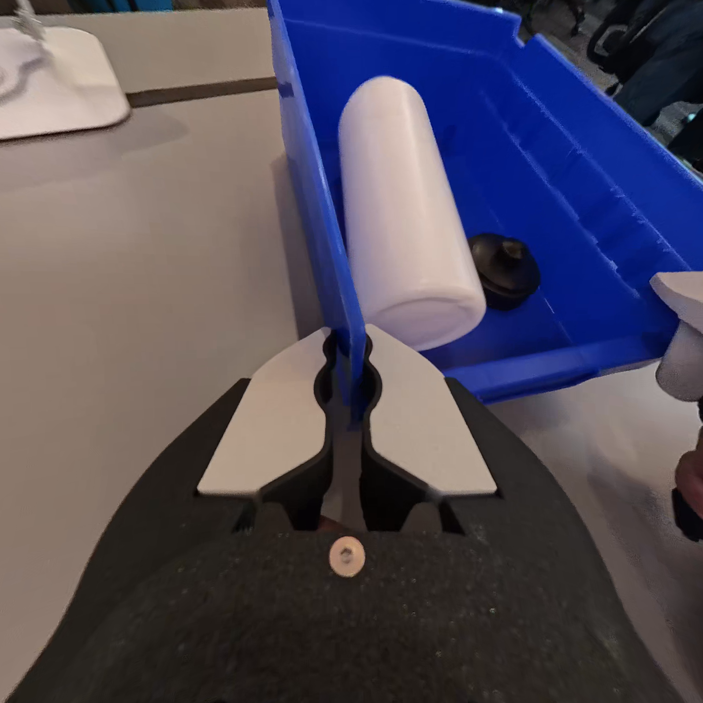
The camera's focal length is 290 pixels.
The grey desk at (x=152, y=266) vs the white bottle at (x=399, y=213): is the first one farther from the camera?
yes

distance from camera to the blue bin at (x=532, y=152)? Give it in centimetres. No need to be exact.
~24 centimetres

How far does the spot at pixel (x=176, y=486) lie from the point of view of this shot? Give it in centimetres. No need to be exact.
~6 centimetres

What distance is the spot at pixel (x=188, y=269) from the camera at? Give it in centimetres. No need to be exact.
~22 centimetres

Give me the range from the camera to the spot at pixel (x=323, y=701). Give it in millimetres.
~36 millimetres

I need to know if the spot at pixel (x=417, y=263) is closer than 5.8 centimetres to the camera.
no

